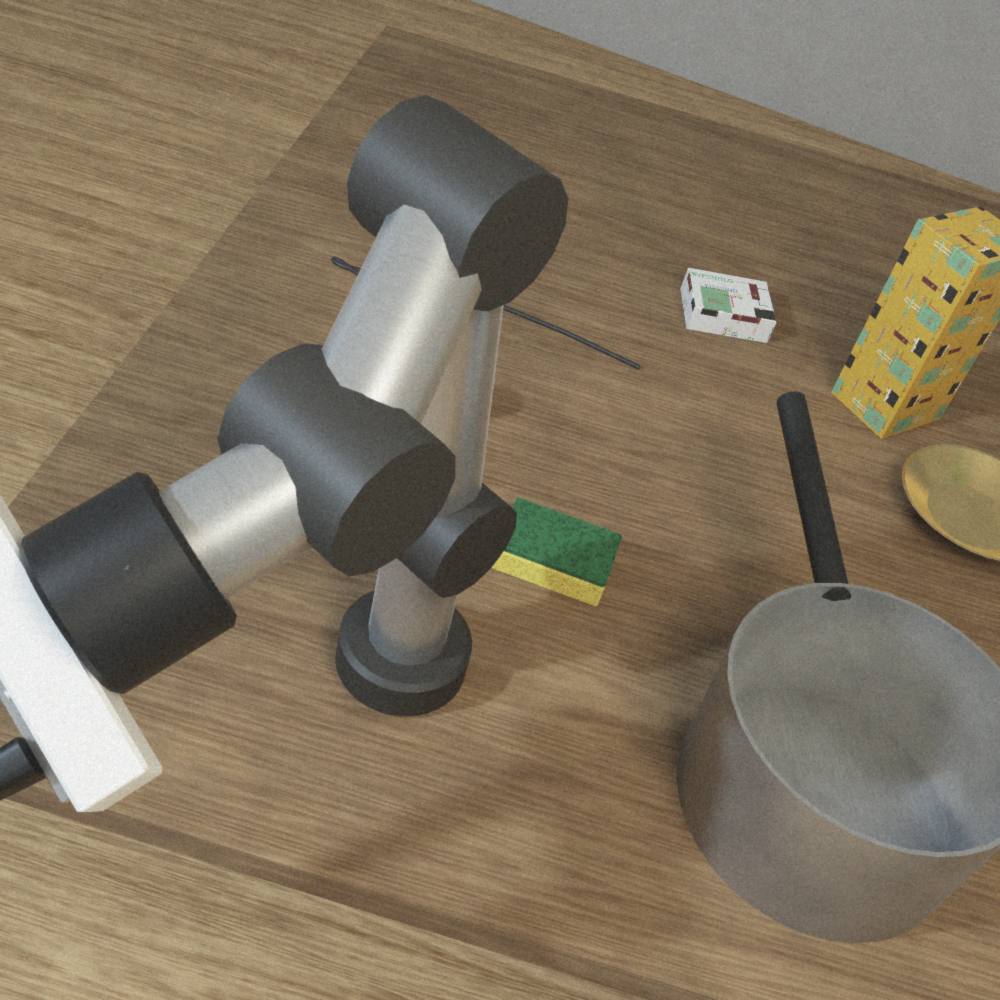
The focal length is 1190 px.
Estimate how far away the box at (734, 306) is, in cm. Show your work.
Actual span ≈ 9.1 cm
Opposite edges: (682, 297), (773, 313)
Span in the image = √((773 − 682)² + (313 − 297)²) = 92 px
Distance from the camera = focal length × actual span ÷ span in the image = 1190 × 9.1 ÷ 92 = 117.7 cm
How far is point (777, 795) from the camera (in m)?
0.679
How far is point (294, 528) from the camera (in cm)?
47.9
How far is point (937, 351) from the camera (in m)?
1.048
